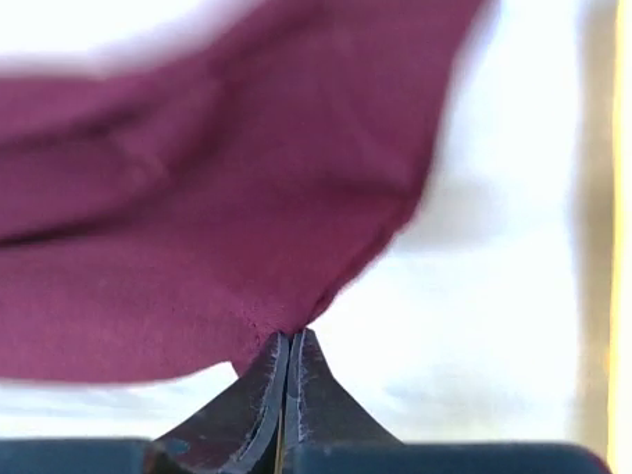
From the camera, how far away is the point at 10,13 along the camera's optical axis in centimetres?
36.9

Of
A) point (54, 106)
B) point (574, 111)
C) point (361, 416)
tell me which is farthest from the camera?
point (54, 106)

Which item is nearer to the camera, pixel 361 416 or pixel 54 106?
pixel 361 416

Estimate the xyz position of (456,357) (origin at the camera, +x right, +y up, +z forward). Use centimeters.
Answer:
(8.4, -7.3, 32.6)

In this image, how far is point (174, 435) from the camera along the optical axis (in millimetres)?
78

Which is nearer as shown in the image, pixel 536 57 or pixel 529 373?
pixel 536 57

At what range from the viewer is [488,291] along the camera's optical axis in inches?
12.32

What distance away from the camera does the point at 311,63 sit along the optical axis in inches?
12.27

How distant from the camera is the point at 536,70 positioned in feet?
0.931

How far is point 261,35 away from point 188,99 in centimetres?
5.6

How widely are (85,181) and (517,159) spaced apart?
26.0 centimetres

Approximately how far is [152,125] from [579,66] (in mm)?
237

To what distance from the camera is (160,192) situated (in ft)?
1.120

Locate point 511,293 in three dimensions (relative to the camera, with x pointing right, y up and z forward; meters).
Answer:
(0.111, -0.032, 0.309)

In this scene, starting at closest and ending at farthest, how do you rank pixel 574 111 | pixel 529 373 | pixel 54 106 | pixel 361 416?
pixel 361 416, pixel 574 111, pixel 529 373, pixel 54 106

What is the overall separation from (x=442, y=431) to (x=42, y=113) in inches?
12.81

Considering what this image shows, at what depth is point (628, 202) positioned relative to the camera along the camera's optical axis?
0.241 meters

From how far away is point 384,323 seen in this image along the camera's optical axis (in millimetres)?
336

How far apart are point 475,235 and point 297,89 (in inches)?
5.11

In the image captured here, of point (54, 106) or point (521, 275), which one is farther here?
point (54, 106)

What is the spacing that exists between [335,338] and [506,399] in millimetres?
109

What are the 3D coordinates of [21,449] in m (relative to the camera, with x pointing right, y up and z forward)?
(-0.018, -0.013, 0.033)

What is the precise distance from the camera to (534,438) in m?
0.322
